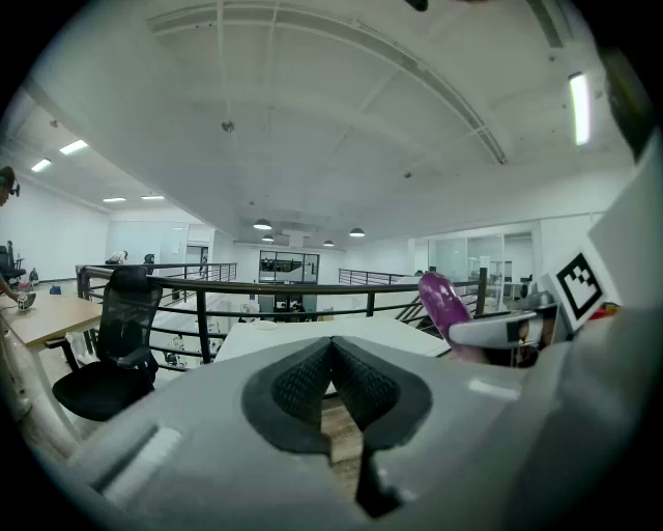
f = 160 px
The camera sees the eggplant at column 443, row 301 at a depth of 0.17 m.
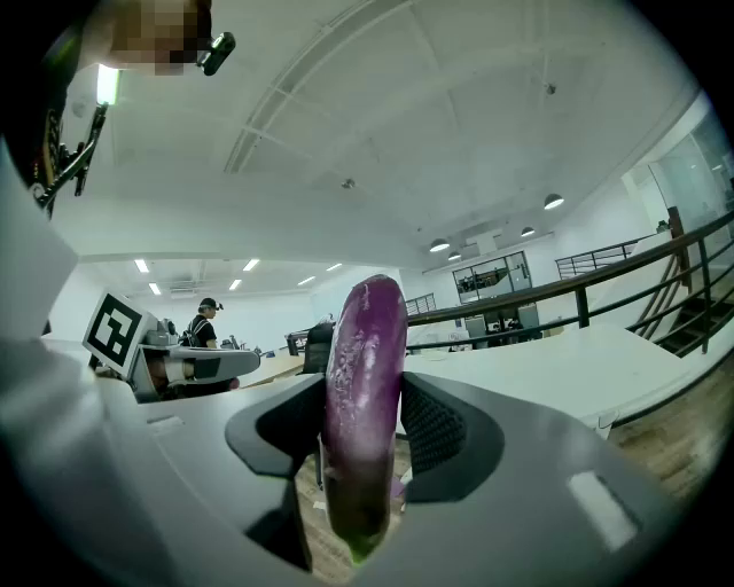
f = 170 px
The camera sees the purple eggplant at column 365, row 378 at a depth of 0.08 m.
